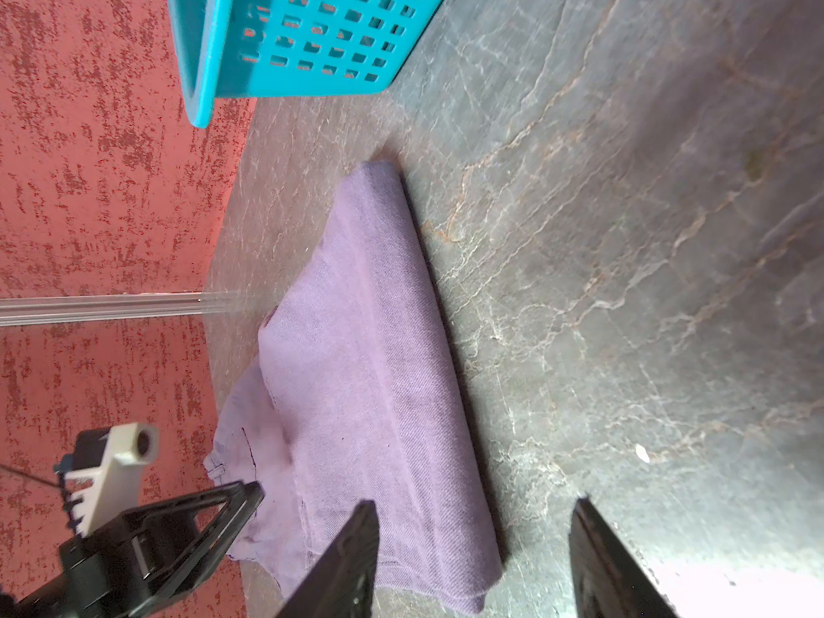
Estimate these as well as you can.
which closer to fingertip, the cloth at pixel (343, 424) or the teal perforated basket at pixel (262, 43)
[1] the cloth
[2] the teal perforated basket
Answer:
2
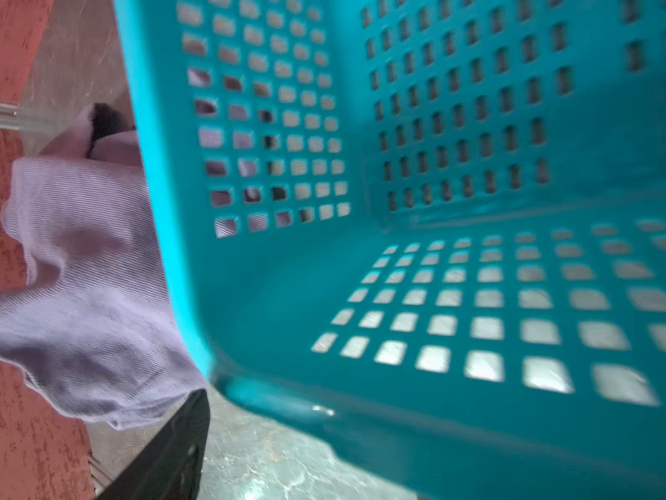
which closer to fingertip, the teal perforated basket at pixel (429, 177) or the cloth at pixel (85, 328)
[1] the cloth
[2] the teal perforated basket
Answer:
2
